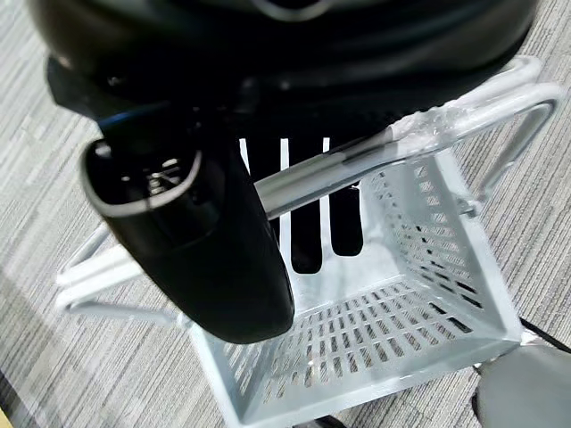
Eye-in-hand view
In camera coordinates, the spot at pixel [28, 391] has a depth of 0.813 m.
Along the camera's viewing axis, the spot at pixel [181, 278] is 0.063 m out.
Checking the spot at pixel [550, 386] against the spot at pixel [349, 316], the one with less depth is the spot at pixel [550, 386].
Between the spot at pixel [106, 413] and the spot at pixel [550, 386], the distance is 0.954 m.
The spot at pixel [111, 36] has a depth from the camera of 0.044 m.
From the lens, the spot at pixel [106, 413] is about 0.724 m away.
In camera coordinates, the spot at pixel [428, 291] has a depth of 0.313 m.
